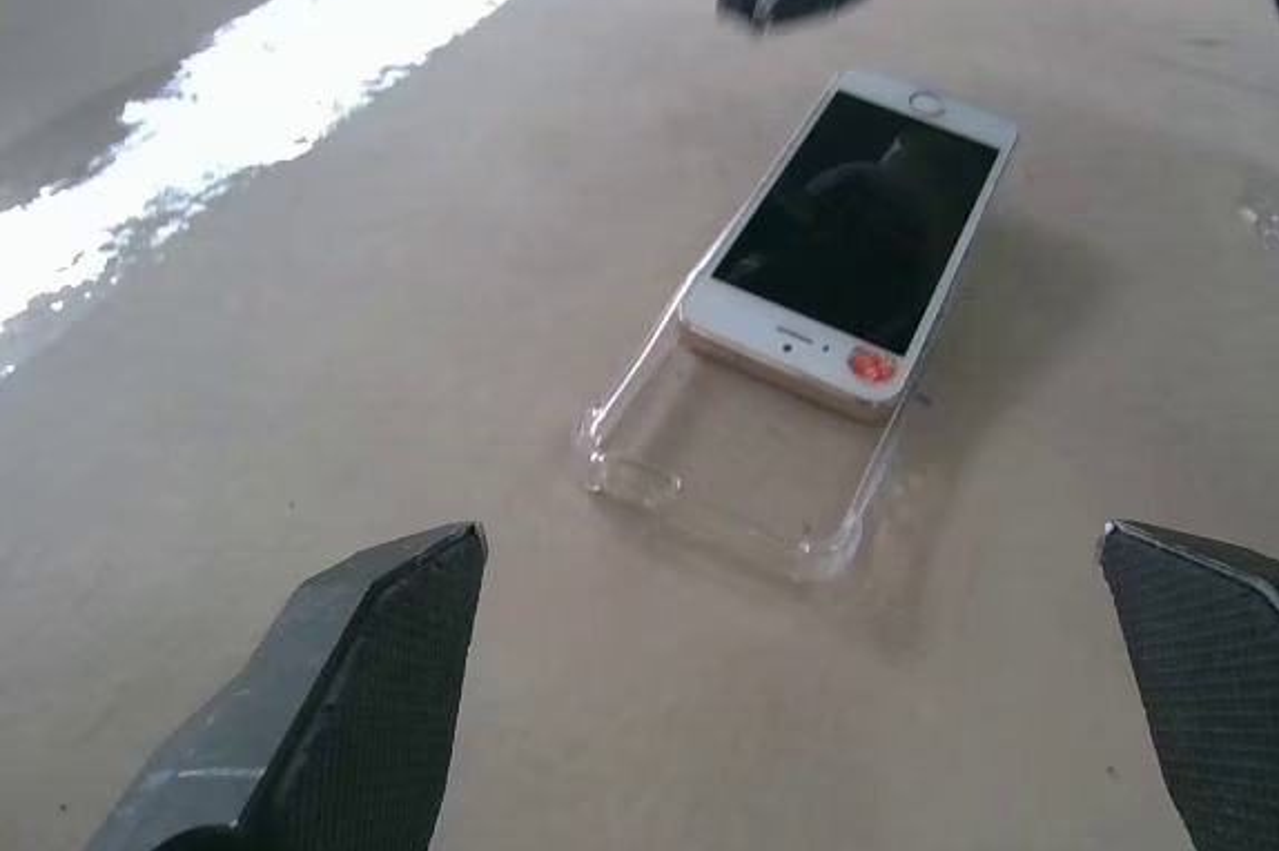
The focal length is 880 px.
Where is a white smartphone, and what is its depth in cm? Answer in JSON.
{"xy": [818, 292], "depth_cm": 19.9}
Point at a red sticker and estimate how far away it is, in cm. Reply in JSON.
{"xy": [874, 366], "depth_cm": 19.1}
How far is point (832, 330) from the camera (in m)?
0.194
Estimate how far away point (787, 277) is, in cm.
20.0
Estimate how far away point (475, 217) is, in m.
0.213
